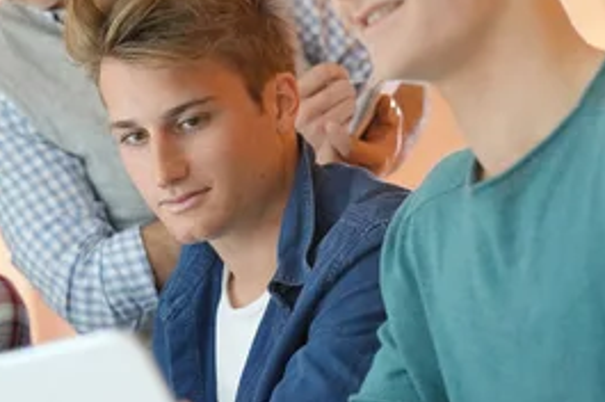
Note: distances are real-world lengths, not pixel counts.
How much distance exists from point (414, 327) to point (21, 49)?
68 cm

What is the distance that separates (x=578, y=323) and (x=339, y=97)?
0.50m

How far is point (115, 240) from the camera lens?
1838 millimetres

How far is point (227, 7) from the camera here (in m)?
1.69

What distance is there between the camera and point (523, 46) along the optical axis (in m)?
1.30

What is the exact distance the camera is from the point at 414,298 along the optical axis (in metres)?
1.41

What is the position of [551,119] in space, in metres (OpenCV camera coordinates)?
(0.17, -0.06, 1.27)

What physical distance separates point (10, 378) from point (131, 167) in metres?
0.67

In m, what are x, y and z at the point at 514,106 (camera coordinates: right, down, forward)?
(0.15, -0.07, 1.29)

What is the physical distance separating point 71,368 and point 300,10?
0.73 m

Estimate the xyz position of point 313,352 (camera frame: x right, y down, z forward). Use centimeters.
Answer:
(1, 13, 156)

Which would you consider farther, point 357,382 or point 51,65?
point 51,65

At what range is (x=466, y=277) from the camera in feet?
4.38

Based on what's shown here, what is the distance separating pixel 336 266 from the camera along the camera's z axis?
158 cm

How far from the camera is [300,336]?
161cm

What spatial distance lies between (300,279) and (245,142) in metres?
0.14

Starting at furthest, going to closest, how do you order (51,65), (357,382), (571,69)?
(51,65)
(357,382)
(571,69)

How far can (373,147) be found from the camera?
167cm

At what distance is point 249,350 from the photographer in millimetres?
1676

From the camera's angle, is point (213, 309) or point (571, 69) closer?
point (571, 69)

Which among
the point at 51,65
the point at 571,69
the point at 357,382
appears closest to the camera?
the point at 571,69

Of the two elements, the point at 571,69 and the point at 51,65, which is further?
the point at 51,65

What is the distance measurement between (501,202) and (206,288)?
52 cm
